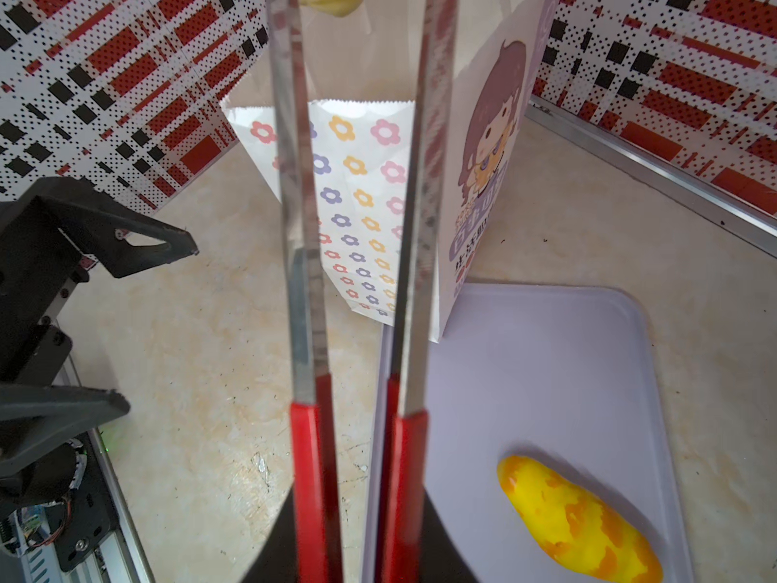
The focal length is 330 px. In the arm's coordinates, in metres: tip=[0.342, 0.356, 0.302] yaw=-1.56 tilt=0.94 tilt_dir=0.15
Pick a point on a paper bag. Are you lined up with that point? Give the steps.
Paper bag: pixel (509, 25)
Going straight down, the gripper lands at: (351, 471)
Offset right in the image: about 0.076 m
Offset up in the image: about 0.166 m
Image right, in the arm's axes = (cos(yaw), sin(yaw)) = (cos(-1.56), sin(-1.56)) = (0.011, -1.000)
Image up, in the arm's axes = (-sin(yaw), cos(yaw)) = (1.000, 0.011)
Move = offset right * image right + offset up * image up = 0.076 * (0.011, -1.000) + 0.166 * (1.000, 0.011) = (0.167, -0.074) m
Target = tip + move = (0.342, 0.356) + (0.167, -0.074) = (0.509, 0.282) m
Distance to move = sqrt(0.167^2 + (-0.074)^2) = 0.183 m
Lined up (within 0.02 m)? 0.183 >= 0.02, so no
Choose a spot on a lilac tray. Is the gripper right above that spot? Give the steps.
Lilac tray: pixel (541, 379)
Going straight down, the gripper lands at: (351, 471)
Offset right in the image: about 0.148 m
Offset up in the image: about 0.070 m
Image right, in the arm's axes = (cos(yaw), sin(yaw)) = (cos(-1.56), sin(-1.56)) = (0.011, -1.000)
Image up, in the arm's axes = (-sin(yaw), cos(yaw)) = (1.000, 0.011)
Move = offset right * image right + offset up * image up = 0.148 * (0.011, -1.000) + 0.070 * (1.000, 0.011) = (0.072, -0.147) m
Target = tip + move = (0.342, 0.356) + (0.072, -0.147) = (0.414, 0.209) m
Distance to move = sqrt(0.072^2 + (-0.147)^2) = 0.164 m
Lined up (within 0.02 m)? 0.164 >= 0.02, so no
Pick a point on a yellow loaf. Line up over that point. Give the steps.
Yellow loaf: pixel (580, 531)
Going straight down, the gripper lands at: (351, 471)
Offset right in the image: about 0.139 m
Offset up in the image: about -0.050 m
Image right, in the arm's axes = (cos(yaw), sin(yaw)) = (cos(-1.56), sin(-1.56)) = (0.011, -1.000)
Image up, in the arm's axes = (-sin(yaw), cos(yaw)) = (1.000, 0.011)
Move = offset right * image right + offset up * image up = 0.139 * (0.011, -1.000) + (-0.050) * (1.000, 0.011) = (-0.048, -0.140) m
Target = tip + move = (0.342, 0.356) + (-0.048, -0.140) = (0.294, 0.216) m
Distance to move = sqrt((-0.048)^2 + (-0.140)^2) = 0.148 m
Already lined up (within 0.02 m)? 0.148 >= 0.02, so no
